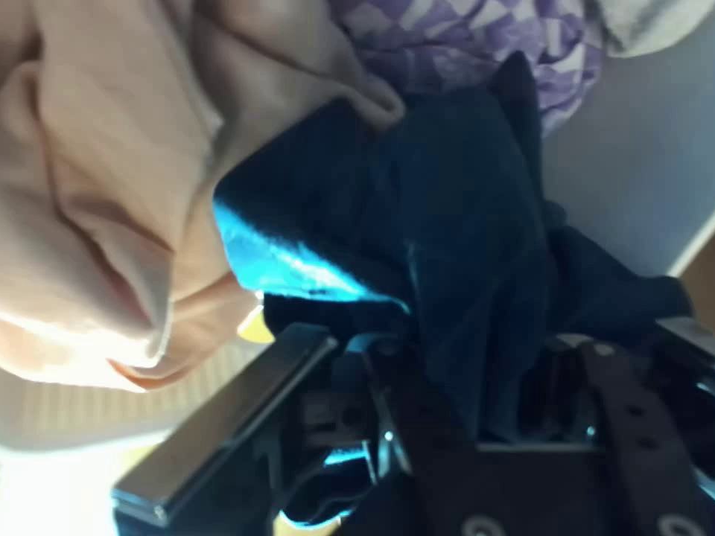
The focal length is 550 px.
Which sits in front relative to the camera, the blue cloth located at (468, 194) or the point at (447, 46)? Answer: blue cloth located at (468, 194)
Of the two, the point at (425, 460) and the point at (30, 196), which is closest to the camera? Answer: point at (425, 460)
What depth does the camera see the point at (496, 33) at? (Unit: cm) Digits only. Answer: 19.8
